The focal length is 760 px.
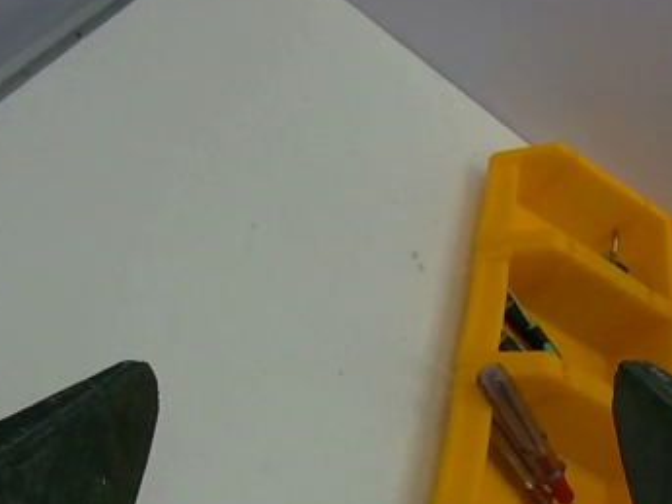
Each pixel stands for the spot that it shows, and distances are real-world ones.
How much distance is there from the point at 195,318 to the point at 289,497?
0.418ft

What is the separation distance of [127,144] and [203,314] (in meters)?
0.135

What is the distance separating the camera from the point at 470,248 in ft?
2.133

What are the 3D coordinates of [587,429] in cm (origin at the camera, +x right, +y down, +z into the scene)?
(18.3, 13.0, 53.5)

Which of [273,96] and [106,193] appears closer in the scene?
[106,193]

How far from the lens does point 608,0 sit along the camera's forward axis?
0.659 metres

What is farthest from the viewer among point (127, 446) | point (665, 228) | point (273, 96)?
point (665, 228)

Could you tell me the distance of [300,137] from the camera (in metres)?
0.625

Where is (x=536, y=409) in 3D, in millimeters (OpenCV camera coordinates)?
(144, 113, 529)

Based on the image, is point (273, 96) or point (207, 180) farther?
point (273, 96)

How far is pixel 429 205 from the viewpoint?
65.5 centimetres

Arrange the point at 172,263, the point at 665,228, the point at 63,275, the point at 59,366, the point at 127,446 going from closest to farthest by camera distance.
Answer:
the point at 127,446, the point at 59,366, the point at 63,275, the point at 172,263, the point at 665,228

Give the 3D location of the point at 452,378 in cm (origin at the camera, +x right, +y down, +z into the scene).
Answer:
(8.8, 9.6, 56.4)

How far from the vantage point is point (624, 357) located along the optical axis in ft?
2.116

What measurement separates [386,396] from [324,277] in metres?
0.098

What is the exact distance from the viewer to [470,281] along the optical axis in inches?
24.72

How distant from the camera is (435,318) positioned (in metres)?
0.589

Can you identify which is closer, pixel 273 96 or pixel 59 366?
pixel 59 366

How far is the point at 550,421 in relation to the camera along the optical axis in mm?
536

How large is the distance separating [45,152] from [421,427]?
309 millimetres

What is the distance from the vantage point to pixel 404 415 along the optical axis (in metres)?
0.526

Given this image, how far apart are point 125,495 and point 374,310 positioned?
433 mm

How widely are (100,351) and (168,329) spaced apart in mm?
44
